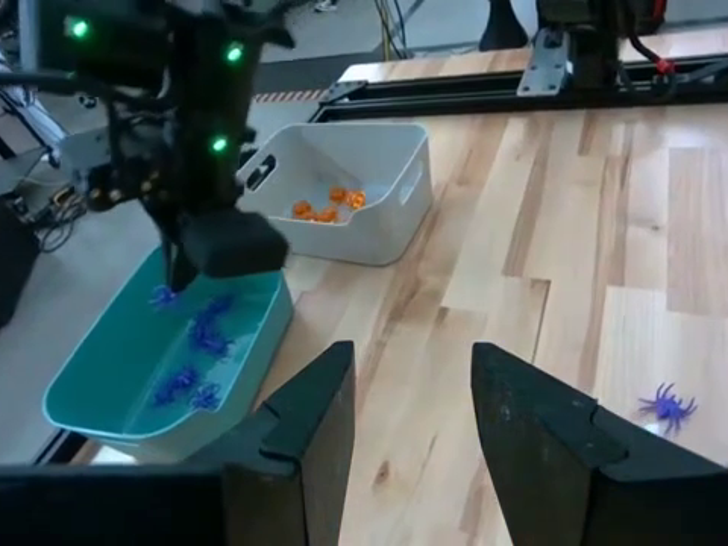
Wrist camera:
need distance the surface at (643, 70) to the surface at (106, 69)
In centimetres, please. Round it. 58 centimetres
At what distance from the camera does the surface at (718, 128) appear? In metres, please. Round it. 0.49 metres
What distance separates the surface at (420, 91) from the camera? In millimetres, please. 700 millimetres
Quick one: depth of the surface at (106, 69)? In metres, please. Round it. 0.26 metres
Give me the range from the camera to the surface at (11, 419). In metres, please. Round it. 1.73 metres
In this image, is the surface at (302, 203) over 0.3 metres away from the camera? Yes
